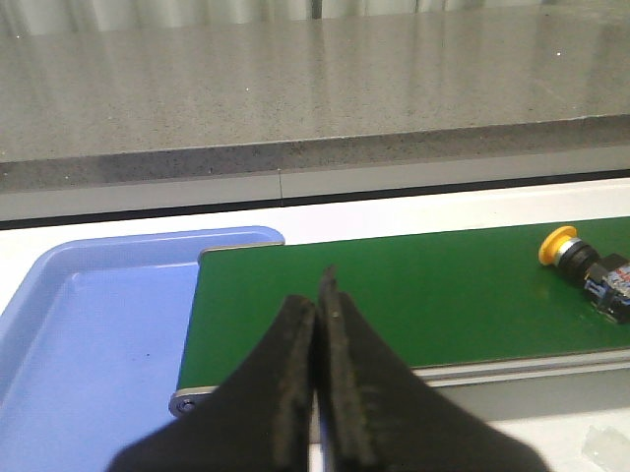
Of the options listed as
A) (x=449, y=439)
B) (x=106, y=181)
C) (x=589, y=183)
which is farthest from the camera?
(x=589, y=183)

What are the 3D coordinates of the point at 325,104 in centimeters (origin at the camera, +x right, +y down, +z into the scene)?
(1.3, -15.3, 67.2)

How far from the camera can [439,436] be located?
0.207 ft

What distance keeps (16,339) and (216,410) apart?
44.8 cm

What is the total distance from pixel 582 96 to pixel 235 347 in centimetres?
55.3

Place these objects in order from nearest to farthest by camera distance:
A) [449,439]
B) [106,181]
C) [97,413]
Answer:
[449,439] → [97,413] → [106,181]

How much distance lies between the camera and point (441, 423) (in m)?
0.07

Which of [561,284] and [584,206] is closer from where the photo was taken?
[561,284]

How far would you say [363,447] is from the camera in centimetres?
6.2

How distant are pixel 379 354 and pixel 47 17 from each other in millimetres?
1242

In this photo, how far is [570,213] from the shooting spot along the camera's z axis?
586 mm

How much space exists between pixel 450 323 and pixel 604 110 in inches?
15.78

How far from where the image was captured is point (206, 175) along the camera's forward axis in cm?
59.7

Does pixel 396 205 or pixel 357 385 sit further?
pixel 396 205

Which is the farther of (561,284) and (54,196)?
(54,196)

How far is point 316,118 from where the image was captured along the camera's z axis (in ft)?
2.07

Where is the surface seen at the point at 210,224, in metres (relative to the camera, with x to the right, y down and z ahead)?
(-0.132, 0.013, 0.602)

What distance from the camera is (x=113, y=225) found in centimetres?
60.7

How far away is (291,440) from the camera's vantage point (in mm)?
66

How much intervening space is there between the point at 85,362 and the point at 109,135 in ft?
0.98

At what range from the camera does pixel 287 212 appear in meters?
0.62

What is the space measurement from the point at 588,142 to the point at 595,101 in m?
0.06

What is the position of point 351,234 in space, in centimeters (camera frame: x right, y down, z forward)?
(4.3, 2.4, 57.3)
